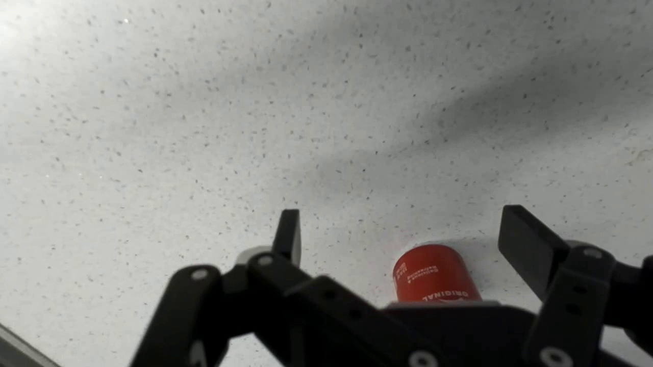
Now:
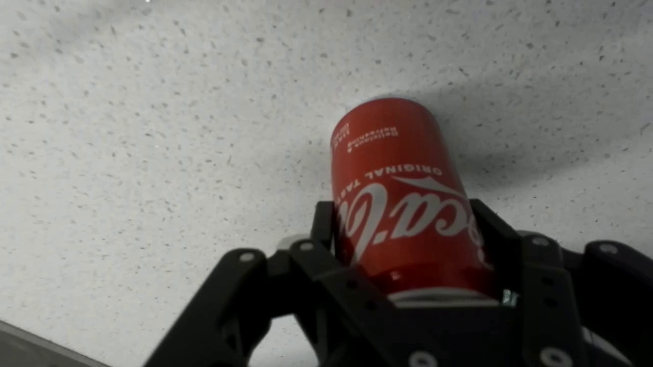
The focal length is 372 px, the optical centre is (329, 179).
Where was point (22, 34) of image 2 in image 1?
[229, 223]
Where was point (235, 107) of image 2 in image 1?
[340, 255]
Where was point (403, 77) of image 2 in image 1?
[444, 236]
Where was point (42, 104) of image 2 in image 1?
[225, 258]
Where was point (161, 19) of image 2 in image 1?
[307, 213]
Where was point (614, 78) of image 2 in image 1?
[577, 231]
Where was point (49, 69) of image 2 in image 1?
[237, 239]
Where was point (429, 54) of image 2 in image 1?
[459, 223]
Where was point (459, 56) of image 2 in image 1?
[477, 224]
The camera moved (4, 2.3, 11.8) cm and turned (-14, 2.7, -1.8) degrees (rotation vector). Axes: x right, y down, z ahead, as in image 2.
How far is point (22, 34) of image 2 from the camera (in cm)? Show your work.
Same point in image 1: (229, 223)
Lens distortion: small
With the camera's turn undone = (229, 223) rotated by (14, -2.7, 1.8) degrees = (210, 128)
Disparity in x = 210 − 22 = 188 px
Pixels from centre = 210 − 329 = -119 px
Depth = (focal length × move right − pixels from centre × move ahead) / disparity = (372 × 4 − (-119) × 11.8) / 188 = (1488 − (-1404.2)) / 188 = 2892.2 / 188 = 15.4 cm
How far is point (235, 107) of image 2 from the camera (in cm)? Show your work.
Same point in image 1: (340, 255)
Lens distortion: small
With the camera's turn undone = (340, 255) rotated by (14, -2.7, 1.8) degrees = (321, 163)
Disparity in x = 321 − 235 = 86 px
Pixels from centre = 321 − 329 = -8 px
Depth = (focal length × move right − pixels from centre × move ahead) / disparity = (372 × 4 − (-8) × 11.8) / 86 = (1488 − (-94.4)) / 86 = 1582.4 / 86 = 18.4 cm
